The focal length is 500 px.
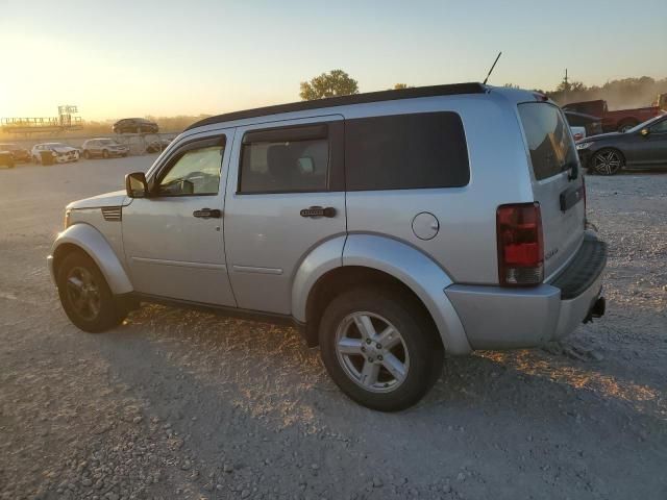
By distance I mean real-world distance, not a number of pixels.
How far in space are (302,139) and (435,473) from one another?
2.20 meters

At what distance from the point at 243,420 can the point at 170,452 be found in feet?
1.59

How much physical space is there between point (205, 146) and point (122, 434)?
2.16m

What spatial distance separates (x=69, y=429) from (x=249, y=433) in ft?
3.90

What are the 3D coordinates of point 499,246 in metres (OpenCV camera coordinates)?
(0.89, -0.02, 2.67)

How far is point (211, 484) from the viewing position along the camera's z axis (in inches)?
104

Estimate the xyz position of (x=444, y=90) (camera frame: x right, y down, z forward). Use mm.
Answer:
(647, -932, 2902)

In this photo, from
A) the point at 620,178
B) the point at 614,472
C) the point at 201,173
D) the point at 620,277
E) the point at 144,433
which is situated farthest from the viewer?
the point at 620,178

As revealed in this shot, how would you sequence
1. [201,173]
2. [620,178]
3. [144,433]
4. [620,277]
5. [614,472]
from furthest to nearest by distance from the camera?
[620,178], [620,277], [201,173], [144,433], [614,472]

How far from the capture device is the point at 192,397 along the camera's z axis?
353 centimetres

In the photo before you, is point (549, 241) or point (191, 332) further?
point (191, 332)

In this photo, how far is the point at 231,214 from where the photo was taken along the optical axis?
143 inches

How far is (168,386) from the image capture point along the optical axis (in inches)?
145

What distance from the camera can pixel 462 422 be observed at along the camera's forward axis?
3078mm

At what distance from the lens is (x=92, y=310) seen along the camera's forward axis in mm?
4742

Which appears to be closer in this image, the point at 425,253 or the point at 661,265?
the point at 425,253

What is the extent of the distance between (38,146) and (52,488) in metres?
38.7

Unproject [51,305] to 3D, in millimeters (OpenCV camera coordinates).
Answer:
(-3216, 636, 5680)

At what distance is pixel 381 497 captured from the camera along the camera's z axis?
2.48 meters

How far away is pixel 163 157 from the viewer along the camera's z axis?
13.6ft

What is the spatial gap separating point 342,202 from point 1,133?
280 ft

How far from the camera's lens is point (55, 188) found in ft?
64.9

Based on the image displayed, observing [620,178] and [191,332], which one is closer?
[191,332]
